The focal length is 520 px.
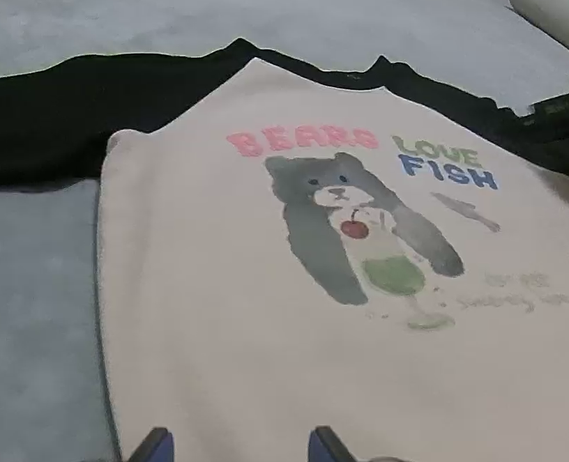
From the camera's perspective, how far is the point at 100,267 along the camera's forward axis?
0.689 ft

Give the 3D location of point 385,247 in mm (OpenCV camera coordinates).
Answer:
(53, 8, 269)

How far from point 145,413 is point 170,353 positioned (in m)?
0.029

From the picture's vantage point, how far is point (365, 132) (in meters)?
0.371

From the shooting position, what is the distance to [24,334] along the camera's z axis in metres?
0.180

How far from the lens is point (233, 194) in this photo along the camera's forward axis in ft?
0.905

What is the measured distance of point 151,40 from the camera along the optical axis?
0.452 m

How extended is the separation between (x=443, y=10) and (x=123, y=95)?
0.816m

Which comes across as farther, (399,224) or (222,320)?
(399,224)

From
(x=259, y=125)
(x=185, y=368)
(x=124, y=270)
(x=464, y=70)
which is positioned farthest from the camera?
(x=464, y=70)

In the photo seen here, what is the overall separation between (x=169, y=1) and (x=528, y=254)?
494 mm

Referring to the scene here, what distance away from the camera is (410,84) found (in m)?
0.463

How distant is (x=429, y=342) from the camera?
22.2 centimetres

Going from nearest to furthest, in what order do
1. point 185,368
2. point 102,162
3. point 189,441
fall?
1. point 189,441
2. point 185,368
3. point 102,162

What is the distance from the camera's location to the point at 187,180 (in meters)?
0.277

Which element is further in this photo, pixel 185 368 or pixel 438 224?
pixel 438 224

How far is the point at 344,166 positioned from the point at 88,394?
214 millimetres

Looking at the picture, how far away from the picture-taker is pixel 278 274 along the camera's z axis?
236 mm

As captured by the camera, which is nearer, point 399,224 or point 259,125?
point 399,224

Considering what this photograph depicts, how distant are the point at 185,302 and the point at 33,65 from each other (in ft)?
0.900

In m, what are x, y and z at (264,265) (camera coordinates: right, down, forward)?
(-0.009, 0.016, 0.239)

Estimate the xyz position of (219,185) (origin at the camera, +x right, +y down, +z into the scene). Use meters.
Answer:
(-0.035, -0.025, 0.280)

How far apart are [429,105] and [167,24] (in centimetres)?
27.0
